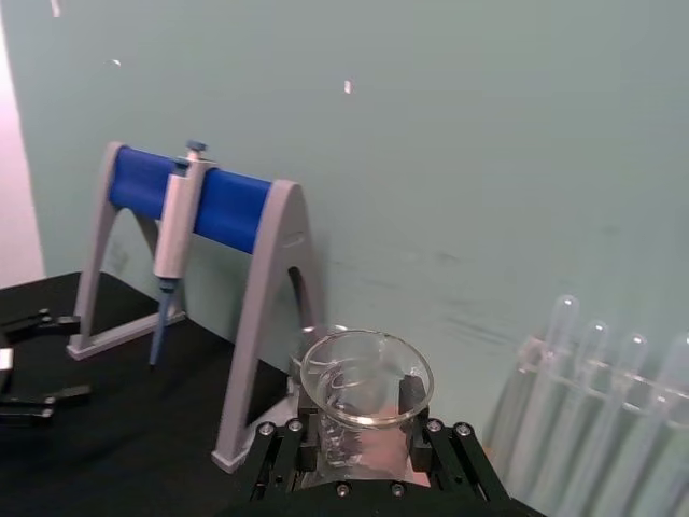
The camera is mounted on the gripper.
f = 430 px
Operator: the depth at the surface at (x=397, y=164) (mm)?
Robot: 406 millimeters from the camera.
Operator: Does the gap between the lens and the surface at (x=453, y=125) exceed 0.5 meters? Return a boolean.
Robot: False
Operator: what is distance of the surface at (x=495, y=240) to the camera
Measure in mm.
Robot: Approximately 368 millimeters.
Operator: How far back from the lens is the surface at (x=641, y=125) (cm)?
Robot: Around 29.0 centimeters.
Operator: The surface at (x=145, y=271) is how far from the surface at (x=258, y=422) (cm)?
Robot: 40.2 centimeters or so.
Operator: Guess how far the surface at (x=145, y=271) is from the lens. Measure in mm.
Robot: 730 millimeters from the camera.
